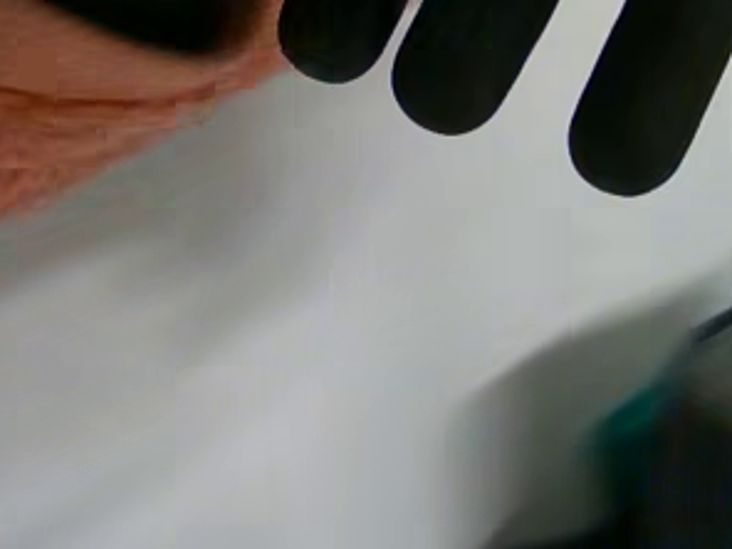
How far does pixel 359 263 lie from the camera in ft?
0.83

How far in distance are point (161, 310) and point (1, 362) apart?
37mm

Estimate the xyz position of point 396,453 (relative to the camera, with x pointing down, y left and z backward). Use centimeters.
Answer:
(4.5, -0.8, -25.6)

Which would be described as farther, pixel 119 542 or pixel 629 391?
pixel 629 391

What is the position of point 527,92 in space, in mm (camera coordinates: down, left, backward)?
(-60, -53, -320)

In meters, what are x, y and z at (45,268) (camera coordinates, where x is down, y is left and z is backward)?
(-0.001, 0.064, -0.194)

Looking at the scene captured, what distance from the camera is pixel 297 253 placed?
0.788 ft

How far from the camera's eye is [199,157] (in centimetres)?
22.3

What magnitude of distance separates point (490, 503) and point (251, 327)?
0.09 metres

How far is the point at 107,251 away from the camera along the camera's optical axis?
0.20m

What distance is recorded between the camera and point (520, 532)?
28.5 centimetres

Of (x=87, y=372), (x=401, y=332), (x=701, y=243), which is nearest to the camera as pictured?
(x=87, y=372)

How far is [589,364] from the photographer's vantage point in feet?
1.05

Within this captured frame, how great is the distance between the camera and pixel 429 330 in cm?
27.0

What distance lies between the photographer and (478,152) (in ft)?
0.97

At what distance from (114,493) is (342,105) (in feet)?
0.37

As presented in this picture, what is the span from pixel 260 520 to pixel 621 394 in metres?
0.15

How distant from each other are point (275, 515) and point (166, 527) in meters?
0.03

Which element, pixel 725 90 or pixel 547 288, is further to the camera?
pixel 725 90

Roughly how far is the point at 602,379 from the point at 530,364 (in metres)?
0.04

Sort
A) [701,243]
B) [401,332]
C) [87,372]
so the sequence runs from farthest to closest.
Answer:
1. [701,243]
2. [401,332]
3. [87,372]

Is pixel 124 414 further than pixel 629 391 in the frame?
No

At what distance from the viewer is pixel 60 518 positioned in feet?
0.64
